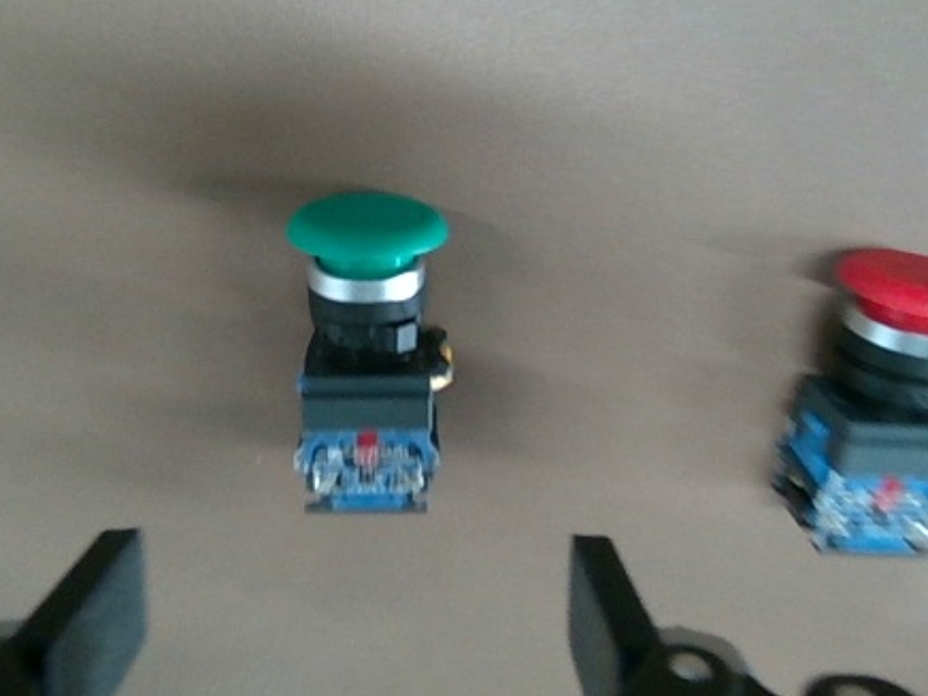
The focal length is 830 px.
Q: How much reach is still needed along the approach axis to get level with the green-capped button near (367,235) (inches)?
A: 1.5
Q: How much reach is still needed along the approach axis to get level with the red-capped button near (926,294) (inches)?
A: 1.6
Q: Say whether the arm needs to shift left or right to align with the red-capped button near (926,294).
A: right
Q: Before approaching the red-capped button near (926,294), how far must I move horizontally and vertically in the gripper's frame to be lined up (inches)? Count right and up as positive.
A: [5.3, 1.9]
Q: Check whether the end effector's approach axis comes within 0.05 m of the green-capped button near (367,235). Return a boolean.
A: false
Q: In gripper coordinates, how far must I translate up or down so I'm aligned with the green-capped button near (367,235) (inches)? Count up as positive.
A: 2.5
